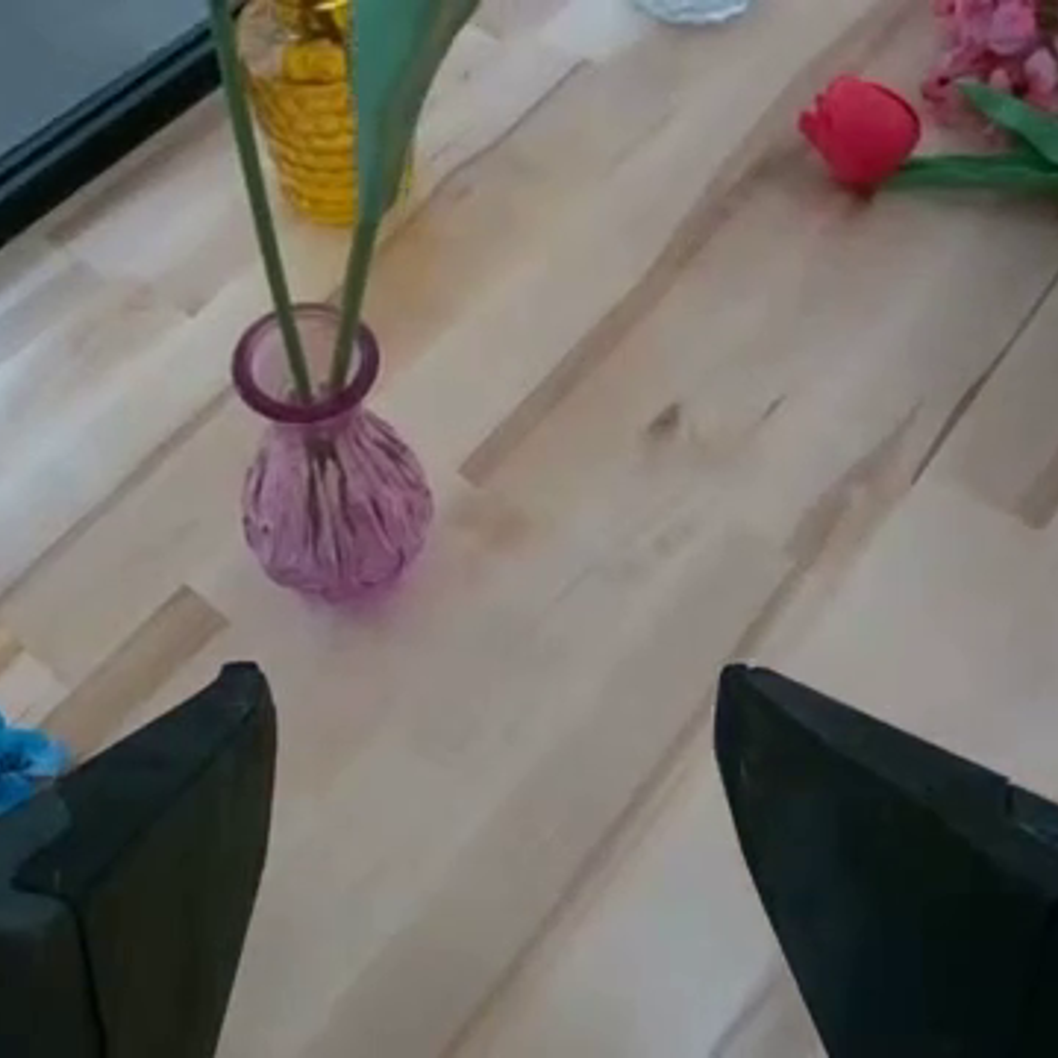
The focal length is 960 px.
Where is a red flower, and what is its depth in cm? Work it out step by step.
Location: (859, 121)
Opposite edges: (820, 94), (898, 165)
Apparent size = √((898 - 820)² + (165 - 94)²) = 105 px
Physical size ≈ 4.4 cm
Depth = focal length · physical size / apparent size = 960 · 4.4 / 105 = 40.2 cm
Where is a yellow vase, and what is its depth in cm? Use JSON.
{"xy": [318, 113], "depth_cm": 36.3}
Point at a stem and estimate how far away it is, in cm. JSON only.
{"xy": [283, 304], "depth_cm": 23.9}
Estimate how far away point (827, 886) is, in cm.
8.3
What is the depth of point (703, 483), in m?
0.344
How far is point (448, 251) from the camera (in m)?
0.402
